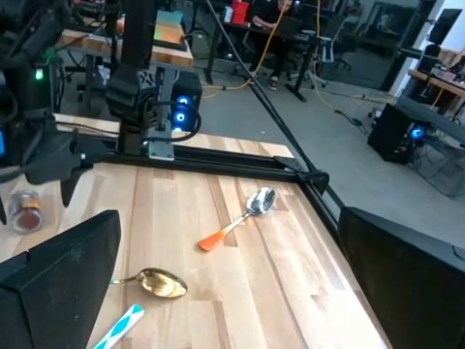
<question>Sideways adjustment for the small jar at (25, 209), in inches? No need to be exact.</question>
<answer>left: 10 inches</answer>
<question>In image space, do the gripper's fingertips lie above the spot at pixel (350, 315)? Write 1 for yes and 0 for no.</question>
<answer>1</answer>
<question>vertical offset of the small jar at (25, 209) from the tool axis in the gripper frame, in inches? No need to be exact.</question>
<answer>down: 5 inches</answer>
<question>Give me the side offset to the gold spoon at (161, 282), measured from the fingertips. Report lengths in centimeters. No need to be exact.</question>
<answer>left: 7 centimeters</answer>
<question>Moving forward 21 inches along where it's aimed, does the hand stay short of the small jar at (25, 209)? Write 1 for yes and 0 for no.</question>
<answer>0</answer>
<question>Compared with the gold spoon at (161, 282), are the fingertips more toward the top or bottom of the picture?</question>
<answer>top</answer>
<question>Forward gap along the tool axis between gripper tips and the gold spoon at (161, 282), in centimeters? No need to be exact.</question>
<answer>22 centimeters</answer>
